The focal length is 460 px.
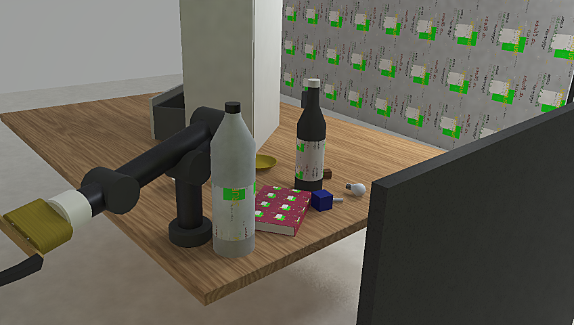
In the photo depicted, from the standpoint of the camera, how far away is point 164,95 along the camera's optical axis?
5.263 ft

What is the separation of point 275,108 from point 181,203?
843mm

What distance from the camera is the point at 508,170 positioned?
26.17 inches

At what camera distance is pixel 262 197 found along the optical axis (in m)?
1.155

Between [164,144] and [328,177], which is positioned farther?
[328,177]

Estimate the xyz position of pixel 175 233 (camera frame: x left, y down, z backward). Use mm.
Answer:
(232, 147, -963)

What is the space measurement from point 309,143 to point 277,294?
2.744 ft

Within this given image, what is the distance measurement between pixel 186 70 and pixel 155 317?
883 millimetres

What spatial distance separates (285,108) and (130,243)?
93.3 cm

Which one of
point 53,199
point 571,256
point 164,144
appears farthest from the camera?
point 571,256

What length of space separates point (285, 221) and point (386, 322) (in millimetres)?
519

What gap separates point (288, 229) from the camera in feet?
3.372

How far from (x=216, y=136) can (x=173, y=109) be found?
693mm

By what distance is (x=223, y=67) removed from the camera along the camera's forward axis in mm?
1403

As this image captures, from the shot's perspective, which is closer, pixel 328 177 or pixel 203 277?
pixel 203 277

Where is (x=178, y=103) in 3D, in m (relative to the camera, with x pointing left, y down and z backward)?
(0.399, -0.218, -1.699)

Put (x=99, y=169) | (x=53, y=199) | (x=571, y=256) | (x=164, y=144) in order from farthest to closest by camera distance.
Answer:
(x=571, y=256), (x=164, y=144), (x=99, y=169), (x=53, y=199)

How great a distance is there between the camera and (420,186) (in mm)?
499

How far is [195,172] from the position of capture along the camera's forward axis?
91.9 centimetres

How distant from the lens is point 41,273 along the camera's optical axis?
1.874 meters

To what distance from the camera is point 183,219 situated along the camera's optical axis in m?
0.967

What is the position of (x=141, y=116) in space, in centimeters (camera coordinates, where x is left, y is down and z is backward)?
(59.0, -18.9, -188.0)

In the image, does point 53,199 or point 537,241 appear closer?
point 53,199
